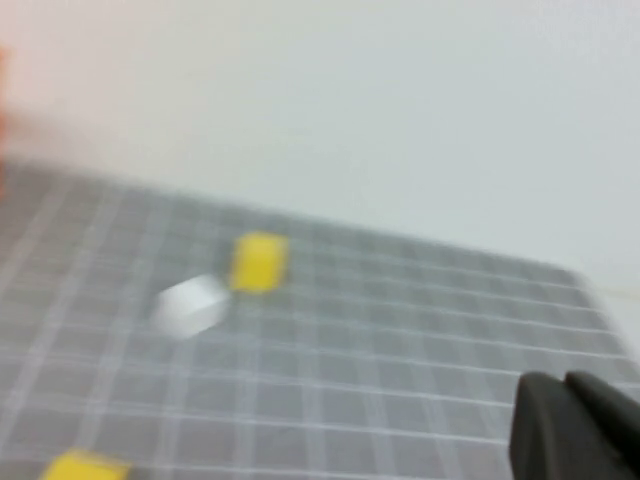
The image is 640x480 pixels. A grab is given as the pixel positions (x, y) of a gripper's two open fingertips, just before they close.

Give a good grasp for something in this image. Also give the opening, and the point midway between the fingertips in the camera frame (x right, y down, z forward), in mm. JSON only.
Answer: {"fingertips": [[138, 300], [242, 322]], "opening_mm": 81, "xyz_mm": [-98, 45, 468]}

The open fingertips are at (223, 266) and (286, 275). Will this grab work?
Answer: Yes

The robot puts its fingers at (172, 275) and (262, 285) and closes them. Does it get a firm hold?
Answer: No

